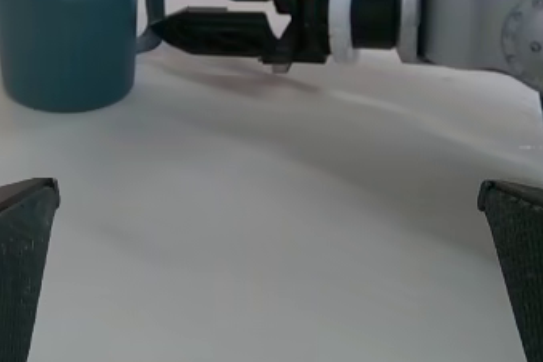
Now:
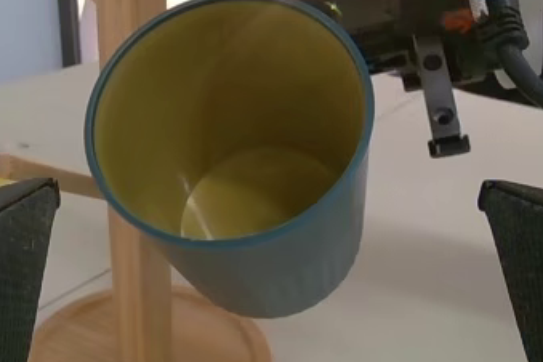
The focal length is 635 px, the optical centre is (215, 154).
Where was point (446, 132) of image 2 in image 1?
moved
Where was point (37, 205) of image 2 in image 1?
on the gripper
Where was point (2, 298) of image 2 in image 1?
on the gripper
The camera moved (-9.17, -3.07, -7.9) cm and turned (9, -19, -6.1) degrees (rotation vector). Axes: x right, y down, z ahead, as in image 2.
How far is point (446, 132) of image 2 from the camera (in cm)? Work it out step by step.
In image 1: it moved, so can't triangulate
Depth ≈ 22.0 cm
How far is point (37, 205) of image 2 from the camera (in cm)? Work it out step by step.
In image 1: it moves with the camera, so can't triangulate
Depth ≈ 9.5 cm
